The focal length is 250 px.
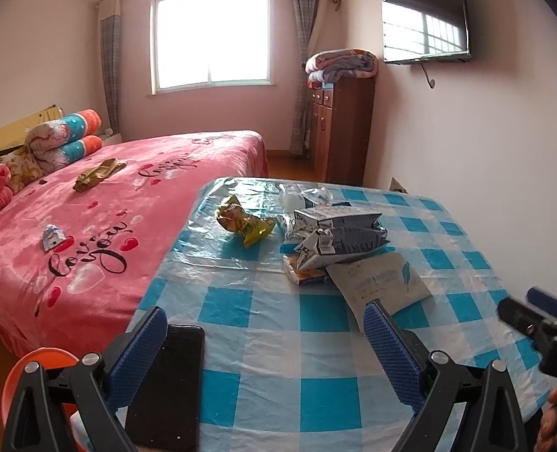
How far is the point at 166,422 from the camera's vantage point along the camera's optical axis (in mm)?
138

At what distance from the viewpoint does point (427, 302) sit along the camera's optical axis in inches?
11.07

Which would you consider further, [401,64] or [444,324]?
[401,64]

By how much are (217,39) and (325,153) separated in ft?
6.212

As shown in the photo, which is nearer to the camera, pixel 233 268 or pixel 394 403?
pixel 394 403

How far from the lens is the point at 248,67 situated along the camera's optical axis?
7.616 feet

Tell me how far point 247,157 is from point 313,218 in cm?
98.9

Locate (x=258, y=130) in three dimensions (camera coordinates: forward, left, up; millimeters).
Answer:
(2644, 212, 1091)

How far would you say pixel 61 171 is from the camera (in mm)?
1177

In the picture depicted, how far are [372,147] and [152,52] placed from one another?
2658 millimetres

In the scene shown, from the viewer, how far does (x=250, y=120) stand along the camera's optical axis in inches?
101.57

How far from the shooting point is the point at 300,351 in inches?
8.82

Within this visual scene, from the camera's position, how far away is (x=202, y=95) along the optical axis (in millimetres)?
2407

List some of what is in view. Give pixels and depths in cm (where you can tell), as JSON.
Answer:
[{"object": "crumpled yellow wrapper", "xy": [246, 219], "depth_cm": 36.5}, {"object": "small orange snack packet", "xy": [304, 273], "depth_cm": 30.2}, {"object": "white packet", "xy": [382, 283], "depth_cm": 27.5}, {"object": "black phone", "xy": [170, 384], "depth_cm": 17.0}, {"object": "orange bin", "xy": [52, 358]}, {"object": "bed", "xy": [109, 225], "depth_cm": 60.3}]

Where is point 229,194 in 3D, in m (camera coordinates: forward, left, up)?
(0.509, 0.103, 0.066)

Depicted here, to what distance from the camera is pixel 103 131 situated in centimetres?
219.8

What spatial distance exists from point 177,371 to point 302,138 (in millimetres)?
2688

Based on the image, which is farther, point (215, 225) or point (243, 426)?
point (215, 225)
